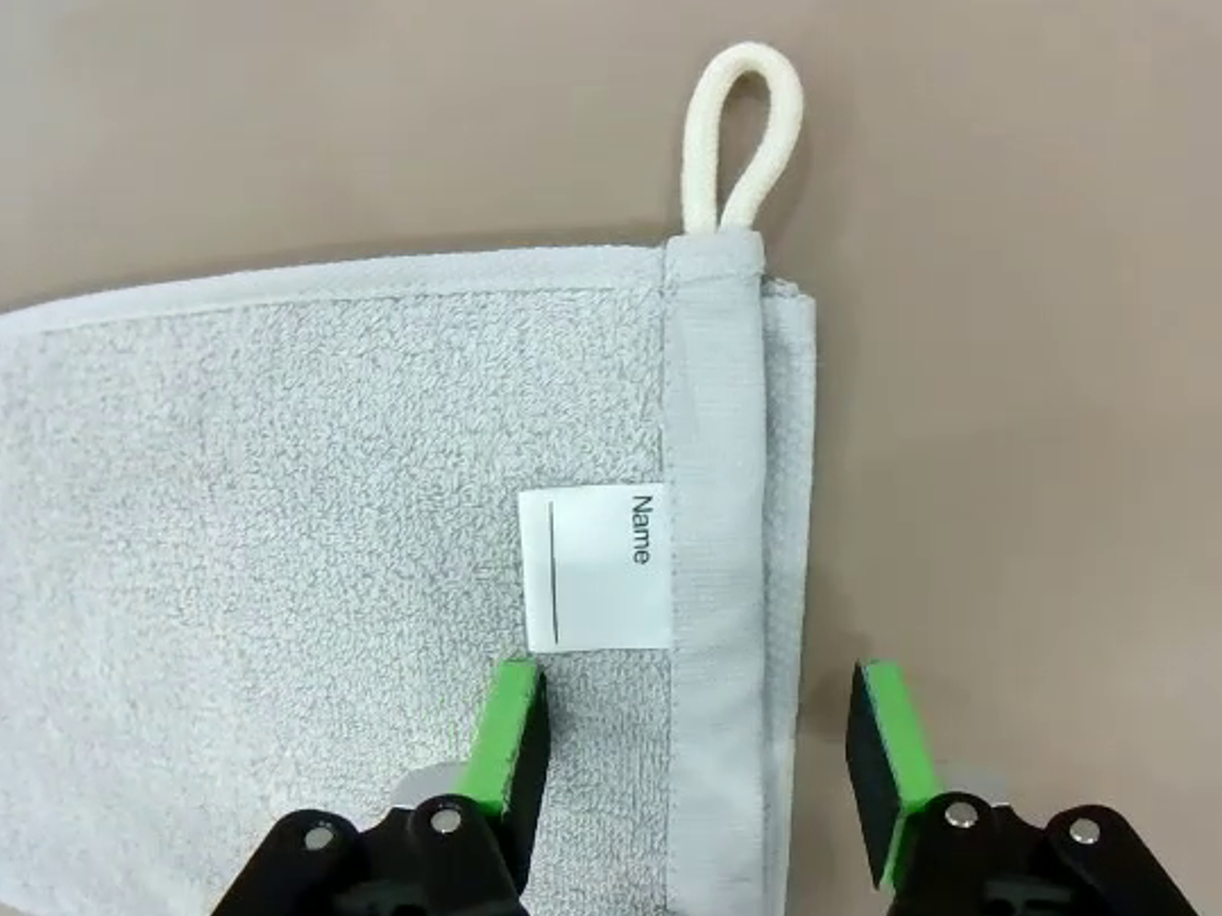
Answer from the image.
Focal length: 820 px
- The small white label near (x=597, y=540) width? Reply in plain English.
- The small white label near (x=597, y=540) is roughly 27 mm across.
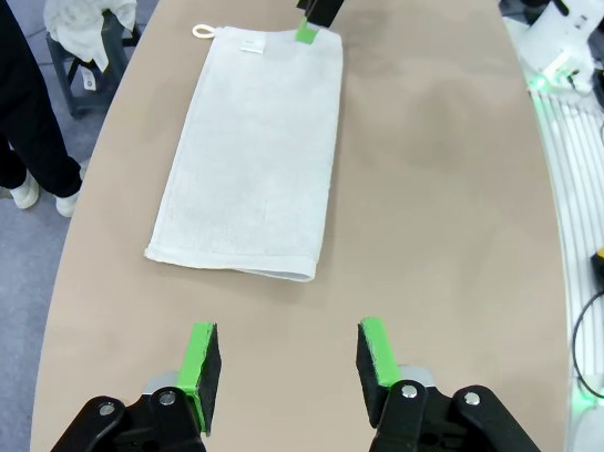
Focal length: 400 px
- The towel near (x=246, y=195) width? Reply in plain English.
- The towel near (x=246, y=195) is roughly 179 mm across.
